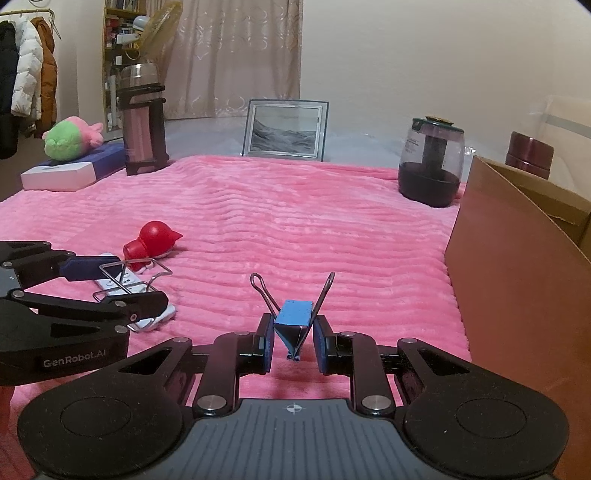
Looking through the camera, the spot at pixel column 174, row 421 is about 0.04 m away.
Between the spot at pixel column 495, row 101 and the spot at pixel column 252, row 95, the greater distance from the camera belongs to the spot at pixel column 252, row 95.
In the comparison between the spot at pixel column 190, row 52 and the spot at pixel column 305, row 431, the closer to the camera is the spot at pixel column 305, row 431.
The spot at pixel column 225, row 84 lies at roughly 1.79 m from the camera.
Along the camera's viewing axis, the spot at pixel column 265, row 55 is 1.66 m out.
